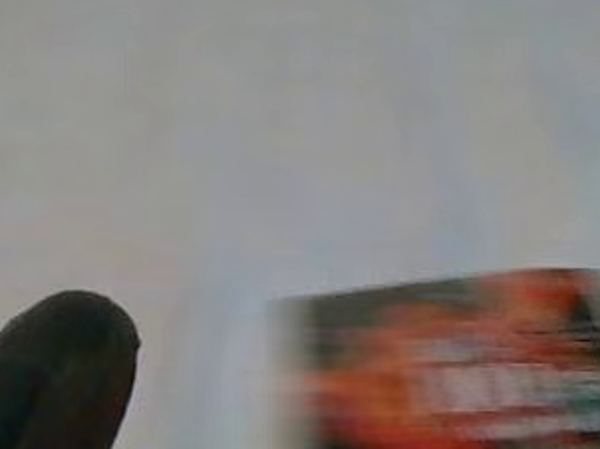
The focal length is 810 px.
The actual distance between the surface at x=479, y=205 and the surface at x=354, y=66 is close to 22cm.
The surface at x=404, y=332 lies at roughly 35cm from the camera.
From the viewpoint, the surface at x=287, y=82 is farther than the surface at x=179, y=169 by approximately 11cm.
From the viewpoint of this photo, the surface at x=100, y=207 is 47cm away.
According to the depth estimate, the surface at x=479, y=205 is 46cm from the camera.
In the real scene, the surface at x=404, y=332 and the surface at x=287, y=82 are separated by 31cm, point to point.
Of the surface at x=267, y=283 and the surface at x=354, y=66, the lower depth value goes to the surface at x=267, y=283.
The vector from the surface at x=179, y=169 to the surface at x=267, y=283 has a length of 13cm.
